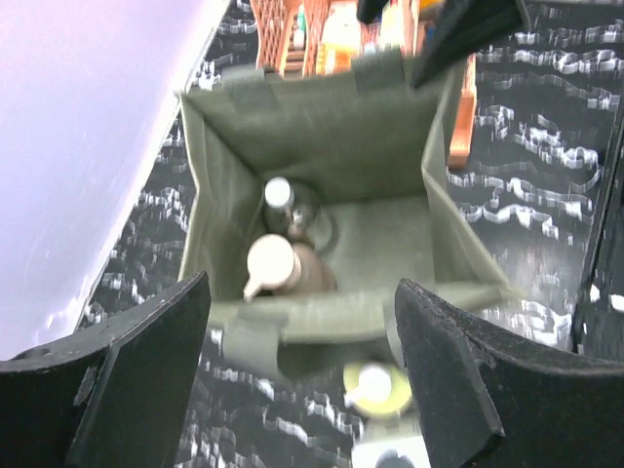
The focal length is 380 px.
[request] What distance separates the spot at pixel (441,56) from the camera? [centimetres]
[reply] 25.8 centimetres.
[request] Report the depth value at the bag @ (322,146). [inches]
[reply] 16.4 inches.
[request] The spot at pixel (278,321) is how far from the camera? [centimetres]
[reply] 27.6 centimetres.
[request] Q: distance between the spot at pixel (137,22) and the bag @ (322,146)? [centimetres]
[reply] 45.4 centimetres.
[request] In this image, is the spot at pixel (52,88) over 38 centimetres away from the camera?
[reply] Yes.
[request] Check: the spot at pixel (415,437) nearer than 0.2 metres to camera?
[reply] No.
